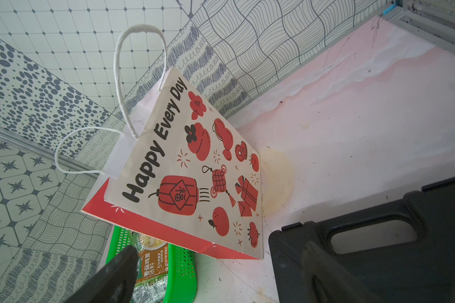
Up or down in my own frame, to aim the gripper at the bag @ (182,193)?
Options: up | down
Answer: down
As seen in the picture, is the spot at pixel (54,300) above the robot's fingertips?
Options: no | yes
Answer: no
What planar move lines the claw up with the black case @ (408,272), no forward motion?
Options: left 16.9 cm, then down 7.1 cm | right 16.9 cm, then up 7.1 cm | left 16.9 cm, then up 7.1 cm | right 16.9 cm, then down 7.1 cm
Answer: right 16.9 cm, then down 7.1 cm
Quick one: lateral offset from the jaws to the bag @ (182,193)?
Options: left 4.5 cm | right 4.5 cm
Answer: left 4.5 cm
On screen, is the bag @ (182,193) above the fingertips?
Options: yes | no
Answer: yes
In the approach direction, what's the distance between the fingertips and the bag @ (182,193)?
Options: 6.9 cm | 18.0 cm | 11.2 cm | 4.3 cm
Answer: 11.2 cm
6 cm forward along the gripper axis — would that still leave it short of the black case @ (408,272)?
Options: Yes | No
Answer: No
